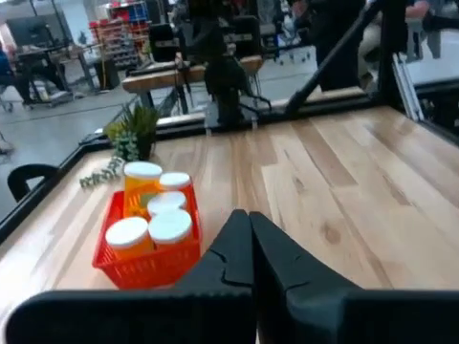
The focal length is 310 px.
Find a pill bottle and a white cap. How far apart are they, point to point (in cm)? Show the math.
Pill bottle: at (128, 239), depth ≈ 31.0 cm
White cap: at (170, 224), depth ≈ 31.9 cm
Offset in the image plane ≈ 4.3 cm
Depth offset = 31.9 - 31.0 = 0.9 cm
Straight-line distance = sqrt(offset in the image plane^2 + depth offset^2) = sqrt(4.3^2 + 0.9^2) = 4.4 cm
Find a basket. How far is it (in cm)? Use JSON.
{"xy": [151, 270], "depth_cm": 31.6}
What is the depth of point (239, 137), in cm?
69.1
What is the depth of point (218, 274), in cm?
6.3
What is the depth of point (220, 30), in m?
0.502
